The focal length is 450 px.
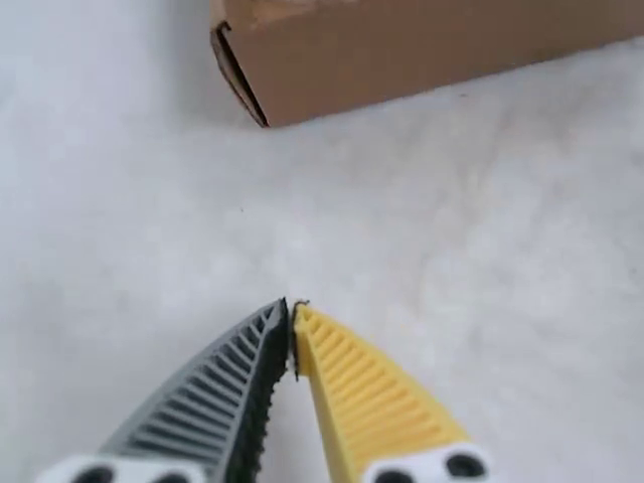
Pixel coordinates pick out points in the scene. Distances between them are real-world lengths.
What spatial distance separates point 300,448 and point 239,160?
0.106 metres

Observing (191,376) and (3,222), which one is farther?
(3,222)

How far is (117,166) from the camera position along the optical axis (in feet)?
0.614

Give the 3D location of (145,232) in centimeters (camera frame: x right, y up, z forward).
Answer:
(-6.9, 0.3, 17.5)

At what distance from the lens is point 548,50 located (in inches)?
6.58

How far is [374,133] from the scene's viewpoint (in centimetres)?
17.3

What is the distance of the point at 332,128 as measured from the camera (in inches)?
6.97

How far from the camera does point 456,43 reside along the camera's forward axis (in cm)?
15.3

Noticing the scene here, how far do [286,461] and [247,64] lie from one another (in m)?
0.122

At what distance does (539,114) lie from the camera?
0.166 m

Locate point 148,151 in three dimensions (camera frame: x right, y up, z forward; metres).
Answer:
(-0.072, 0.037, 0.187)

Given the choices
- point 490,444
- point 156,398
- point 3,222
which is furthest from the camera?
point 3,222

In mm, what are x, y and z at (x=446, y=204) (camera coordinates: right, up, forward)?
(43, 13, 160)

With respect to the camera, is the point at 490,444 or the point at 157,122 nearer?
the point at 490,444

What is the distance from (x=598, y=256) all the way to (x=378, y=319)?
0.073 m

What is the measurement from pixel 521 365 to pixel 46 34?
0.826 ft

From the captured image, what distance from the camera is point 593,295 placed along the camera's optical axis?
143 mm

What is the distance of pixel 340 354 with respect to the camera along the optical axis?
0.109m

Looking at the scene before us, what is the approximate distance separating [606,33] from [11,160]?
9.59 inches

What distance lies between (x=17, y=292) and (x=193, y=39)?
128 millimetres

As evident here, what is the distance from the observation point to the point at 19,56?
0.714 ft

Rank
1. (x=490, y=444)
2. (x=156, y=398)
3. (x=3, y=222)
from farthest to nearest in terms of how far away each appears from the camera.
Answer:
(x=3, y=222) → (x=490, y=444) → (x=156, y=398)

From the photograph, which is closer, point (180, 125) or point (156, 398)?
point (156, 398)
